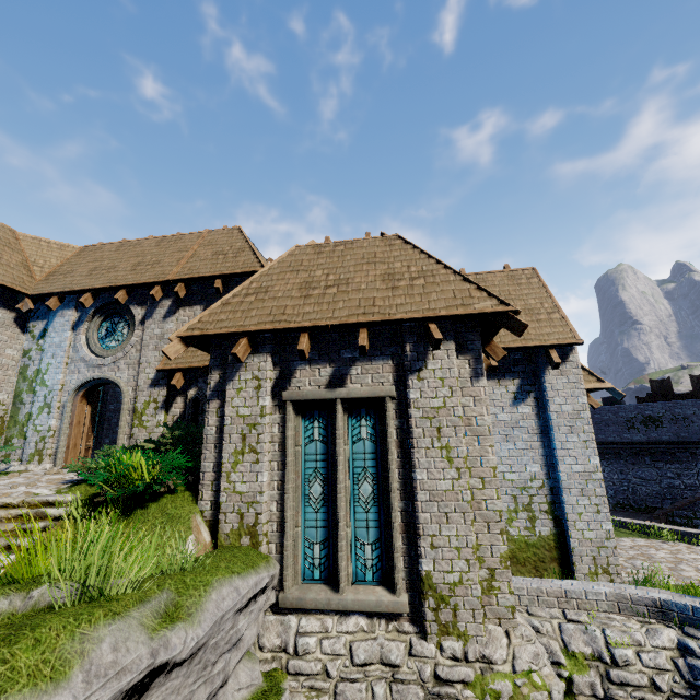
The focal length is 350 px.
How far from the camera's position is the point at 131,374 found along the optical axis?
11.5 metres

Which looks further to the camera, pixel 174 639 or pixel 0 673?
pixel 174 639

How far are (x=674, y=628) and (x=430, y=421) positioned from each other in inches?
221

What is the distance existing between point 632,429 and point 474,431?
25114mm

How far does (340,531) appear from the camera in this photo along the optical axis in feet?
21.4

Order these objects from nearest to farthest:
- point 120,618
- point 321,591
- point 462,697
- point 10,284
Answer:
1. point 120,618
2. point 462,697
3. point 321,591
4. point 10,284

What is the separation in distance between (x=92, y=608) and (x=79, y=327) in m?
11.5

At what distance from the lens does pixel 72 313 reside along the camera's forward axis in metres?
12.3

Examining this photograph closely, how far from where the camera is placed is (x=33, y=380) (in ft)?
39.8

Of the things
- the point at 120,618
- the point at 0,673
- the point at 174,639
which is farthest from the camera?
the point at 174,639

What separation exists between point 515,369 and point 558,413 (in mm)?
1527

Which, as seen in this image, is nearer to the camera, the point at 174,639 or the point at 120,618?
the point at 120,618

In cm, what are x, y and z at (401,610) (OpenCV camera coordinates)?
(90, 450, 604)

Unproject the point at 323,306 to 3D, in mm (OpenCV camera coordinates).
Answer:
(-585, -943, 7641)

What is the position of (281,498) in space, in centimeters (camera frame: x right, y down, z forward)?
(-136, 295, 696)

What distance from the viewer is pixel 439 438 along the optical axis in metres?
6.57

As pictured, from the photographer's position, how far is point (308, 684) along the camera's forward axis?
18.5 ft

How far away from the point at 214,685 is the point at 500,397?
8332mm

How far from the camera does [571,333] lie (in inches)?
371

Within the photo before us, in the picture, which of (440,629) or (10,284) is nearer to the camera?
(440,629)

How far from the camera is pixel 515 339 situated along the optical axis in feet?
31.3

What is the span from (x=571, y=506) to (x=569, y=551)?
1.05 meters

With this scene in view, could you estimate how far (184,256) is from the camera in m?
12.8
